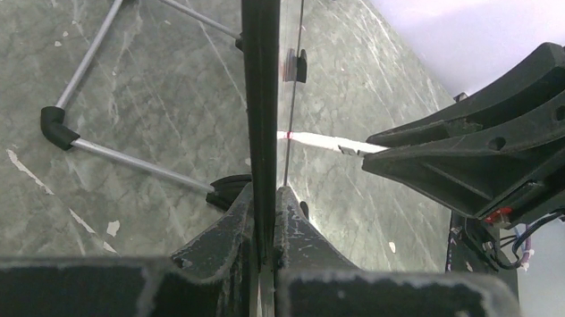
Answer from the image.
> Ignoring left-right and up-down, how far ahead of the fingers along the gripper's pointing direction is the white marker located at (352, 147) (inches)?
3.1 in
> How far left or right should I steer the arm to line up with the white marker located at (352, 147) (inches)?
1.9 in right
